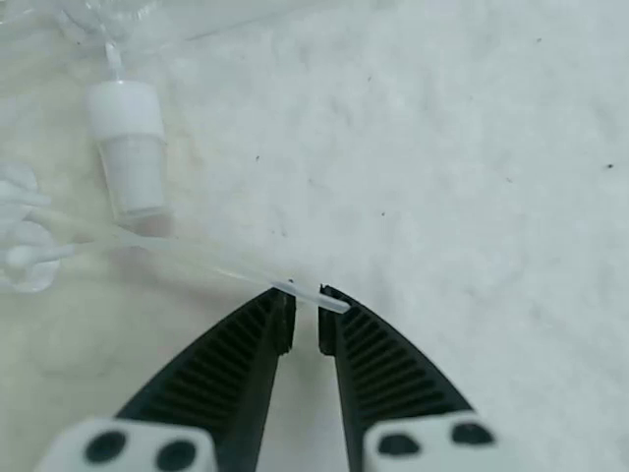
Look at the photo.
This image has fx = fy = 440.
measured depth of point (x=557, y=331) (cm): 16.5
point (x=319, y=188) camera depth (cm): 17.4
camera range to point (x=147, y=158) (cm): 16.8
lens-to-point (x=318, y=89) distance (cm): 17.8
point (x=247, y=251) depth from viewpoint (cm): 17.3
